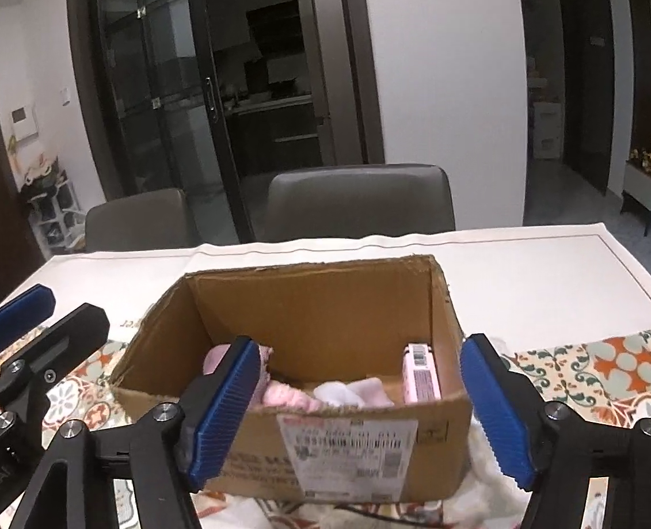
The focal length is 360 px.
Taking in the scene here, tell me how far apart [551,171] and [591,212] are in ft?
2.94

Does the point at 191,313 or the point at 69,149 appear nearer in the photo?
the point at 191,313

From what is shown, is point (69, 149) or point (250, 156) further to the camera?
point (250, 156)

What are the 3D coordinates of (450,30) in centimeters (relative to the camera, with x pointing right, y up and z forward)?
(43.5, 84.6, 102.1)

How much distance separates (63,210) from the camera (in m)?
1.66

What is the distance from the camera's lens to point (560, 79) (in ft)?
8.12

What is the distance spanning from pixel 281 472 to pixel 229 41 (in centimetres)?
378.7

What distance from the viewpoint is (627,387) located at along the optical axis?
255 millimetres

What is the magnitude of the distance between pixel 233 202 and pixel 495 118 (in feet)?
4.11

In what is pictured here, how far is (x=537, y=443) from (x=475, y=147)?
1386 mm

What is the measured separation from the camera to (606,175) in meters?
2.05

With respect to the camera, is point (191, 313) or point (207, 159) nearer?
point (191, 313)

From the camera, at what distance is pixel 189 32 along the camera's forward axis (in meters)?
1.30

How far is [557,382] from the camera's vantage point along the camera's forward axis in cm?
29.6

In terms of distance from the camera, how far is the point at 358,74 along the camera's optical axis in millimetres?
1194

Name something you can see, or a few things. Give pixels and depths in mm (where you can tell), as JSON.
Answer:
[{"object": "white cloth", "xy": [349, 389]}, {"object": "open cardboard box", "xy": [342, 458], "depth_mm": 190}, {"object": "pink packet", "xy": [421, 373], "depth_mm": 280}]

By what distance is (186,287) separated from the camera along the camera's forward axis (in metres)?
0.32

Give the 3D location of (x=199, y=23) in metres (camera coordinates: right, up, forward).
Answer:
(-0.591, 1.049, 1.242)
